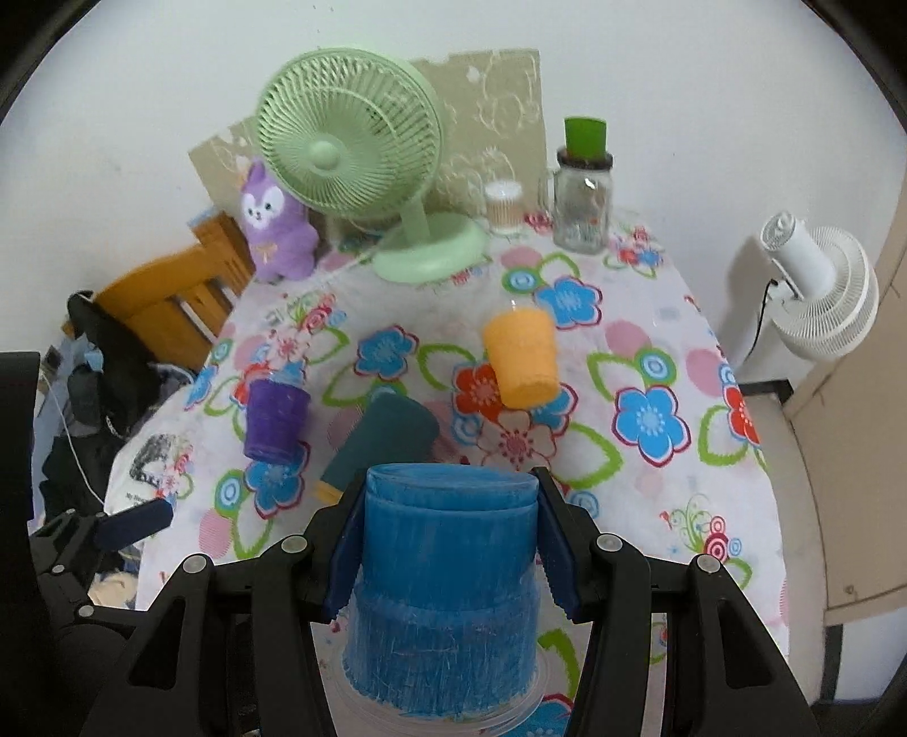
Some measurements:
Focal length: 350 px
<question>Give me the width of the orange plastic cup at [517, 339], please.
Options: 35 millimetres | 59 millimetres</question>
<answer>59 millimetres</answer>
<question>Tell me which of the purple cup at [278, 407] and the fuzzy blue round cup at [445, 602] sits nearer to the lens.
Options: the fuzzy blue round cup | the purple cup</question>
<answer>the fuzzy blue round cup</answer>
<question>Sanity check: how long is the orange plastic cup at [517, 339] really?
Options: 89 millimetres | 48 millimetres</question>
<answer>89 millimetres</answer>
